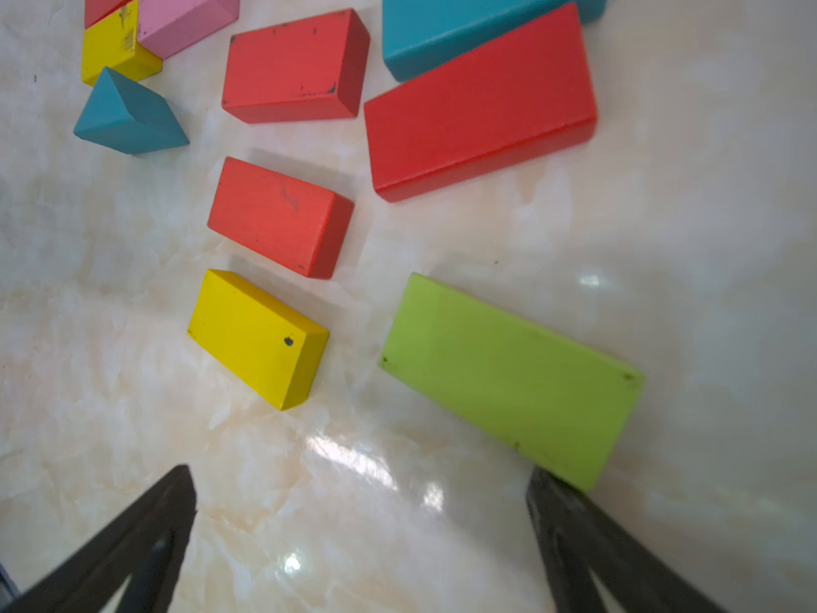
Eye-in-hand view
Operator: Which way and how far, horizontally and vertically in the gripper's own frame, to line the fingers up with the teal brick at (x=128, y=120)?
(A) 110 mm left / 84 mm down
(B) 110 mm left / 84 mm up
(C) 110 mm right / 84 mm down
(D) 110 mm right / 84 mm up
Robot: (B) 110 mm left / 84 mm up
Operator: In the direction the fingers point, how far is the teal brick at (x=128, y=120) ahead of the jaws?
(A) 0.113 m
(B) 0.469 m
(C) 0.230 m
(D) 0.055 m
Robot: (A) 0.113 m
